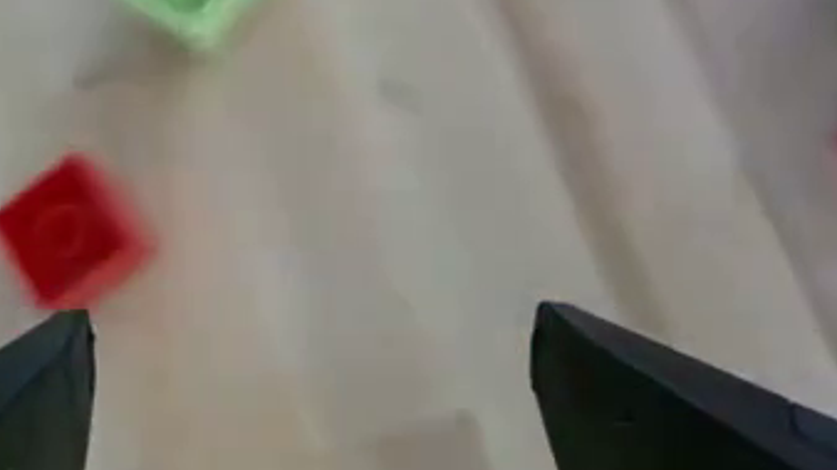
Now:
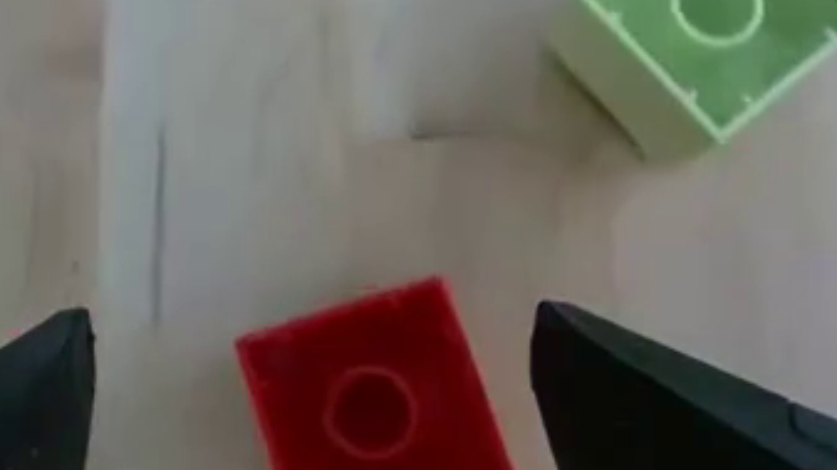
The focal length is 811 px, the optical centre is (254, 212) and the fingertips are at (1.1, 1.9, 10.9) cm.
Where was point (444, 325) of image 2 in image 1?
[82, 176]
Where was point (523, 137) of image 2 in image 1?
[134, 70]
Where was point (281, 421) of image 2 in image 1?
[21, 250]
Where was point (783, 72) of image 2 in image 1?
out of view
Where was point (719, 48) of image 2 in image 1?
out of view
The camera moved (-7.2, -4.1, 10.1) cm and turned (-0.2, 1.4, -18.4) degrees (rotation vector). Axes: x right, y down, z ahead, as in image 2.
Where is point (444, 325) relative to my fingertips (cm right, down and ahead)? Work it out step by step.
Same point in image 1: (82, 176)
Lens distortion: small
With the camera's turn undone = (82, 176) rotated by (0.2, -1.4, 18.4) degrees = (82, 117)
Shift in x = 82 - 444 = -362 px
Pixels from centre = 82 - 254 = -172 px
Depth = (focal length * move right - pixels from centre * move ahead) / shift = (811 * (-7.2) - (-172) * 10.1) / (-362) = (-5839.2 - (-1737.2)) / (-362) = -4102 / (-362) = 11.3 cm
Right of the camera = (x - centre x) * depth / focal length = (444 - 254) * 11.3 / 811 = 2.6 cm
Down from the camera = (y - centre y) * depth / focal length = (325 - 212) * 11.3 / 811 = 1.6 cm
From the fingertips = (right, down, depth) - fingertips = (2.6, 1.6, 11.3) - (1.1, 1.9, 10.9) = (1.5, -0.3, 0.4) cm
Would closing now pinch that exact spot? yes
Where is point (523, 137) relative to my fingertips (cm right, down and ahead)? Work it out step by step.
Same point in image 1: (134, 70)
Lens distortion: small
With the camera's turn undone = (134, 70) rotated by (0.2, -1.4, 18.4) degrees = (166, 33)
Shift in x = 166 - 523 = -357 px
Pixels from centre = 166 - 254 = -88 px
Depth = (focal length * move right - pixels from centre * move ahead) / shift = (811 * (-7.2) - (-88) * 10.1) / (-357) = (-5839.2 - (-888.8)) / (-357) = -4950.4 / (-357) = 13.9 cm
Right of the camera = (x - centre x) * depth / focal length = (523 - 254) * 13.9 / 811 = 4.6 cm
Down from the camera = (y - centre y) * depth / focal length = (137 - 212) * 13.9 / 811 = -1.3 cm
From the fingertips = (right, down, depth) - fingertips = (4.6, -1.3, 13.9) - (1.1, 1.9, 10.9) = (3.5, -3.2, 3.0) cm
Would closing now pinch that exact spot? no
